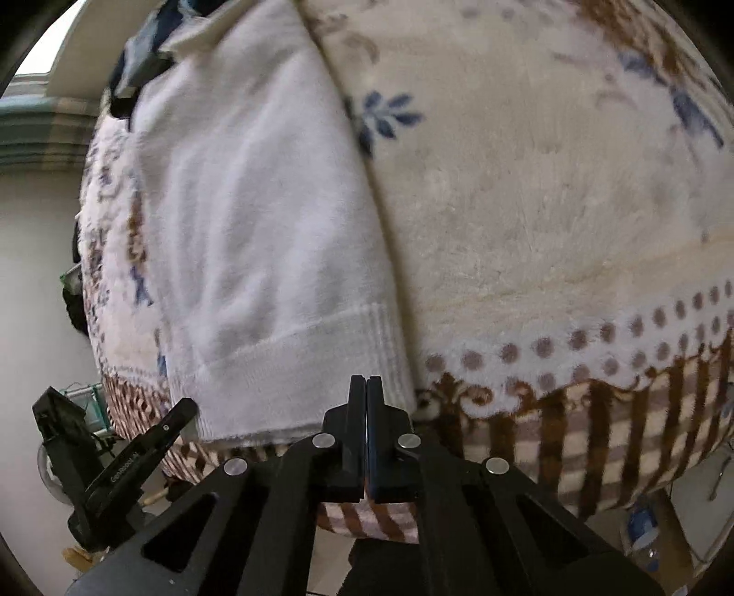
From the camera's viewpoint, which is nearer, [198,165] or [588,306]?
[588,306]

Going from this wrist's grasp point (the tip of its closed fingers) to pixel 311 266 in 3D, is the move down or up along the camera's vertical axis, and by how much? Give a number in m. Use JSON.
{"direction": "up", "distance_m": 0.065}

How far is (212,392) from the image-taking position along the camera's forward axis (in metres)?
0.234

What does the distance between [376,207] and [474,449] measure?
0.167 meters

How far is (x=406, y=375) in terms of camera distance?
168 mm

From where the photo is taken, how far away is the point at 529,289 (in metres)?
0.135

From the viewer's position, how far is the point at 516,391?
14.3cm

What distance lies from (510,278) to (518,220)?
0.108 feet

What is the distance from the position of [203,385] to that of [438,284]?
233 mm

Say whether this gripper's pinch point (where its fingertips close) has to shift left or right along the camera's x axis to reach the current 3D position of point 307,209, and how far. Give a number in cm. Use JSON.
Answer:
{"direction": "left", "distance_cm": 4.0}

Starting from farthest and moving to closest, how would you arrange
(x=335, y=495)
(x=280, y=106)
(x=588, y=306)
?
(x=280, y=106)
(x=588, y=306)
(x=335, y=495)

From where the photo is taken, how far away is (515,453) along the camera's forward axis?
0.145 metres

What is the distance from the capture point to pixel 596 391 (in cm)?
12.0

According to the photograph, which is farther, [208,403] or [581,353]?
[208,403]

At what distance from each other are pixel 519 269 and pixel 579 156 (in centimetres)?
8.4

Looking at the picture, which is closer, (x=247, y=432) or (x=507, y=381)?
(x=507, y=381)

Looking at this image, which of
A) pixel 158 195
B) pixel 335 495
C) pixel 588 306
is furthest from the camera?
pixel 158 195

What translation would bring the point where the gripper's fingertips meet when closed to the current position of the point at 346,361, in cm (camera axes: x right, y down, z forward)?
(-1.3, -0.4, 4.8)

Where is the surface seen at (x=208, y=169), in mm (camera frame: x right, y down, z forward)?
(-148, -133, 214)

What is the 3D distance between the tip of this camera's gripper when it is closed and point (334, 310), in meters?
0.063

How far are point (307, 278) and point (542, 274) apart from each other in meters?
0.142

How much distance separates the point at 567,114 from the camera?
107 millimetres

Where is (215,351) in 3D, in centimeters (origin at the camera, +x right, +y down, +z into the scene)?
(-13.3, 3.7, 22.5)

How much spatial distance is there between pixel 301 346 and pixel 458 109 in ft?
0.618

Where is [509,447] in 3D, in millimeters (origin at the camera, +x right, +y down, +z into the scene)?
(92, 87, 147)

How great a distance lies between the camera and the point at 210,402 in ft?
0.775

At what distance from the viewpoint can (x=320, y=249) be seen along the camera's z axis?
173 mm
